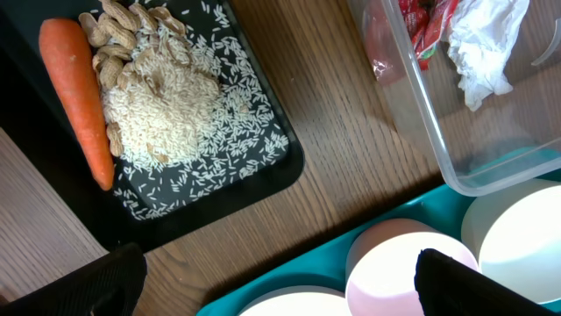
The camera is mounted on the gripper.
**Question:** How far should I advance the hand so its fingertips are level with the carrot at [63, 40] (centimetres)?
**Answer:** 14.1 cm more.

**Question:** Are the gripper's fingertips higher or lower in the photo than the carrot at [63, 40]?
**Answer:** In the photo, the gripper's fingertips appear lower than the carrot at [63, 40].

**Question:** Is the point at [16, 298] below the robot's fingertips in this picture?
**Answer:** Yes.

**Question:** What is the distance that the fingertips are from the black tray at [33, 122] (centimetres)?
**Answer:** The fingertips are 24.3 cm from the black tray.

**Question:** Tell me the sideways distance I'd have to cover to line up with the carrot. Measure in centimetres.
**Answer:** 15.2 cm to the left, roughly.

